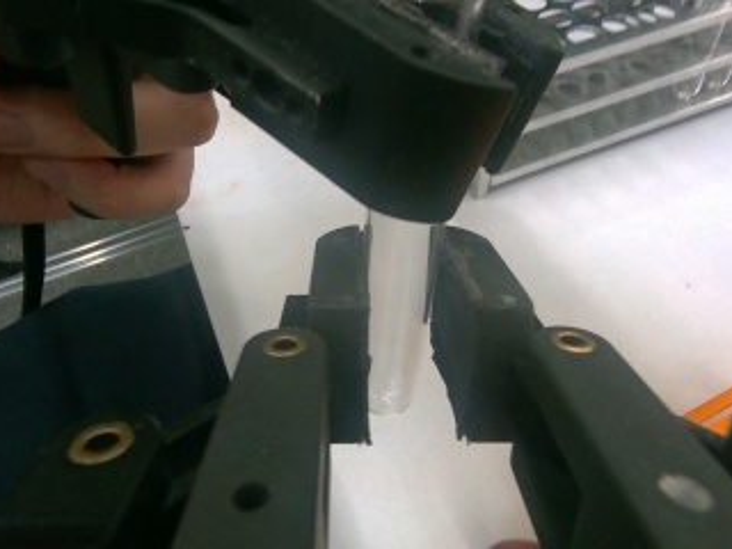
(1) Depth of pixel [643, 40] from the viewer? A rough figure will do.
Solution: 0.25m
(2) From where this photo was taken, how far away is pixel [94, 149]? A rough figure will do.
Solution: 0.13m
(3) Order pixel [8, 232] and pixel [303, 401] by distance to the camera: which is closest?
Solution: Pixel [303, 401]
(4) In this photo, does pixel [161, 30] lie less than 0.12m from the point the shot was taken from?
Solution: Yes
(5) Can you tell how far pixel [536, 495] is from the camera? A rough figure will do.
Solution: 0.07m
